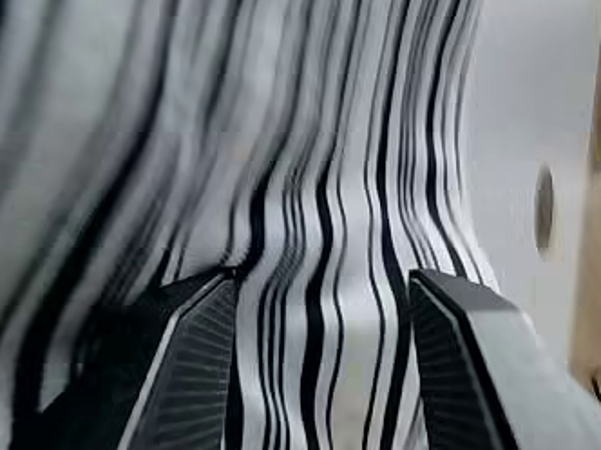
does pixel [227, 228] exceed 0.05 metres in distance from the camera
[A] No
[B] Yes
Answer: B
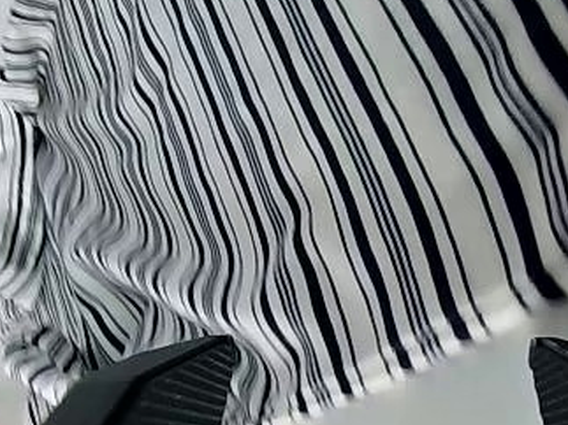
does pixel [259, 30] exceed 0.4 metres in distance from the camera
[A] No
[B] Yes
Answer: A
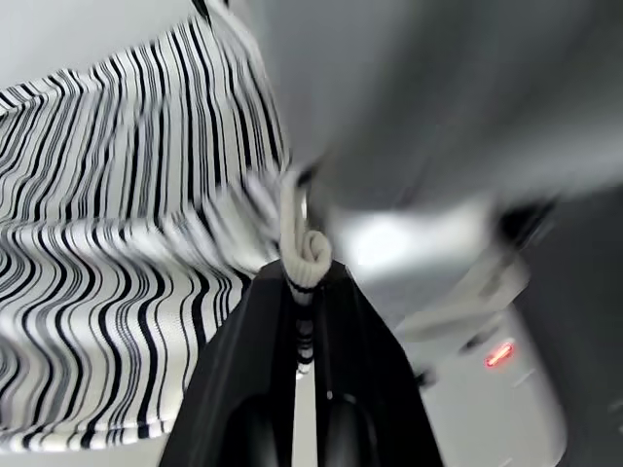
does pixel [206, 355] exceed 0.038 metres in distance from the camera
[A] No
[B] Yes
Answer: B
